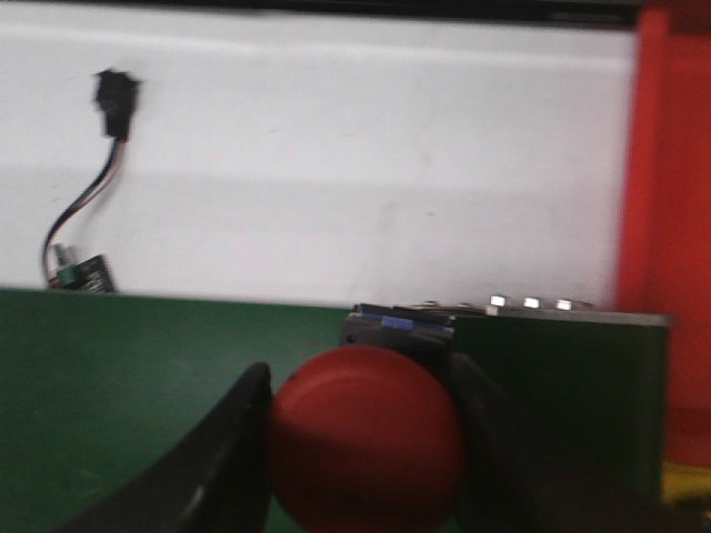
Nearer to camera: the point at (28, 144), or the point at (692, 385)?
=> point at (692, 385)
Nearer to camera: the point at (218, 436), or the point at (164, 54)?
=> point at (218, 436)
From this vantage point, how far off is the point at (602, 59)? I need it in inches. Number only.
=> 12.1
